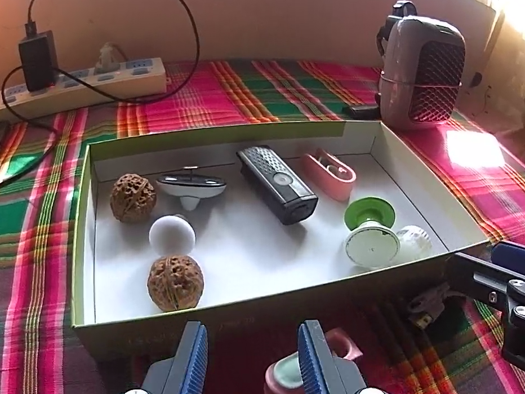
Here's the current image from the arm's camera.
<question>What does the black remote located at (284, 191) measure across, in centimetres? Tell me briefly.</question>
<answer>Approximately 2.9 cm.</answer>
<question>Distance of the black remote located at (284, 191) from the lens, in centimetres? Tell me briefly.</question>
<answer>21.5 cm.</answer>
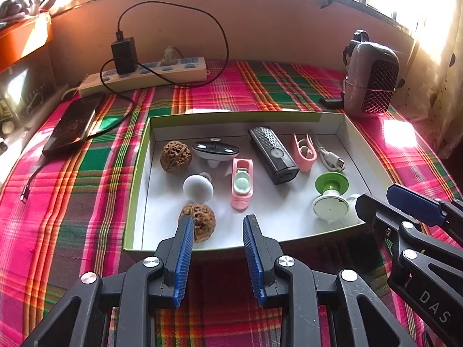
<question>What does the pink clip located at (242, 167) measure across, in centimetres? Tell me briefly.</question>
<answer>Approximately 1.7 cm.</answer>
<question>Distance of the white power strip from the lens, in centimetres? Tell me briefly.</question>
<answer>34.1 cm.</answer>
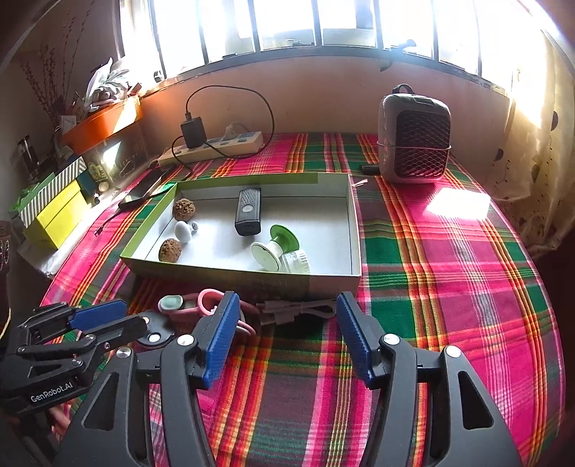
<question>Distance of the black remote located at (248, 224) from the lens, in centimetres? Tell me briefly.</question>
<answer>22.6 cm.</answer>
